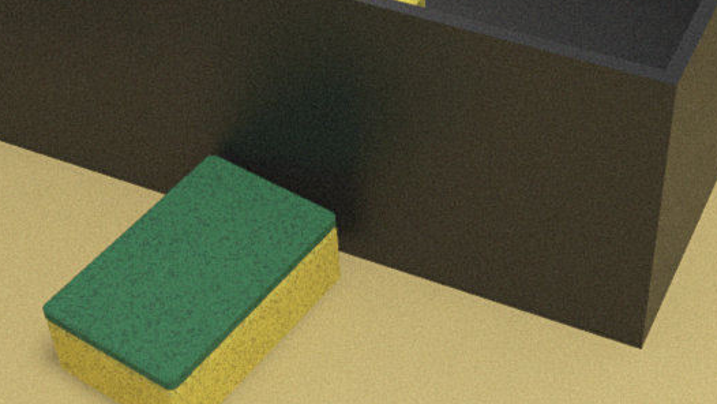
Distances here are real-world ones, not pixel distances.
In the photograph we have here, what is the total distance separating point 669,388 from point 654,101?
0.114 m

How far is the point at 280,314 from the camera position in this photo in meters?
0.504

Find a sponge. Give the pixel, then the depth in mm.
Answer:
(194, 294), 487 mm

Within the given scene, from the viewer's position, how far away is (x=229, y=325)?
1.567ft

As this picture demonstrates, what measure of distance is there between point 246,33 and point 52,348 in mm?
132

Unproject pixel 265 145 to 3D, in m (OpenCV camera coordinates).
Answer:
(-0.033, -0.020, 0.520)

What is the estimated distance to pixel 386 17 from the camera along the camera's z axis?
0.451 metres

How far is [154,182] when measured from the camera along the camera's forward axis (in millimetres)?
566

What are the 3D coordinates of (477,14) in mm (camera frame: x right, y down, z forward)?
(51, -81, 631)

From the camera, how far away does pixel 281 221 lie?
508 millimetres

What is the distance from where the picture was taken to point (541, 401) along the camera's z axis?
0.489m

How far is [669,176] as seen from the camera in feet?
1.483

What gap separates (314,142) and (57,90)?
0.361ft

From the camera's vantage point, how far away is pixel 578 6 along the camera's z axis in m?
0.632

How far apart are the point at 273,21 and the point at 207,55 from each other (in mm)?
36
